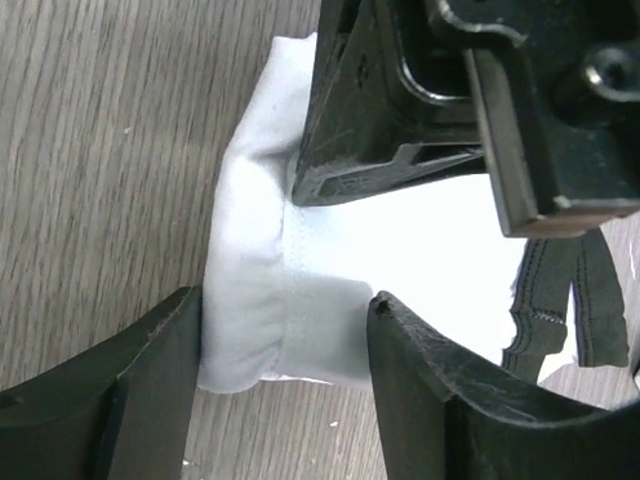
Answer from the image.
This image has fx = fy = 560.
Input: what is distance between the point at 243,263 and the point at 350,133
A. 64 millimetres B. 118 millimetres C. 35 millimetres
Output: A. 64 millimetres
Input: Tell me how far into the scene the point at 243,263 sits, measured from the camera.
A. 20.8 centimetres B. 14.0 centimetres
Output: B. 14.0 centimetres
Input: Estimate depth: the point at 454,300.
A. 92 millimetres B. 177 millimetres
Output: B. 177 millimetres
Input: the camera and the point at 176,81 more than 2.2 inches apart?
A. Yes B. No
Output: A. Yes
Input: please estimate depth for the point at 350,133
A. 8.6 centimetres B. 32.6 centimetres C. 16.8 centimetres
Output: A. 8.6 centimetres
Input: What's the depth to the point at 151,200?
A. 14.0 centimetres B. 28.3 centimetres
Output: A. 14.0 centimetres
